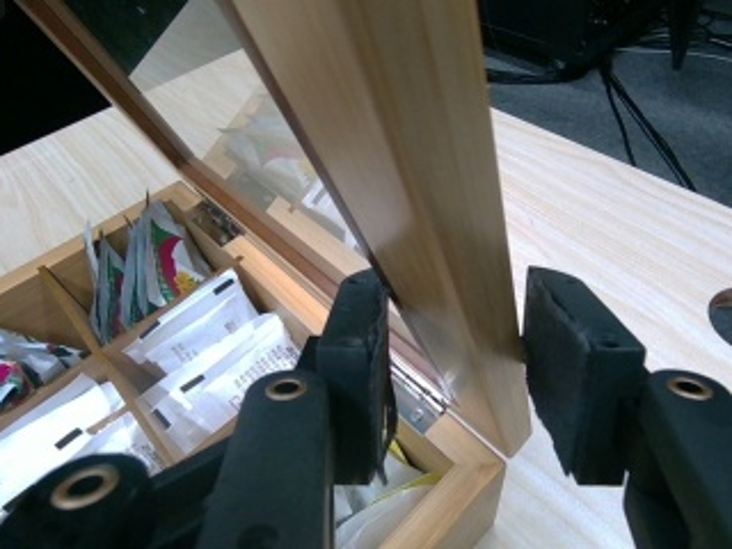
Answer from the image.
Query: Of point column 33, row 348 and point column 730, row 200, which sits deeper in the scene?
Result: Point column 730, row 200
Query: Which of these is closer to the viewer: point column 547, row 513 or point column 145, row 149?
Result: Point column 547, row 513
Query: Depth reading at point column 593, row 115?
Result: 144.0 centimeters
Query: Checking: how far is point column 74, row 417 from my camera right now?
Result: 21.0 centimeters
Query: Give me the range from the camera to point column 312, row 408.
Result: 6.5 centimeters
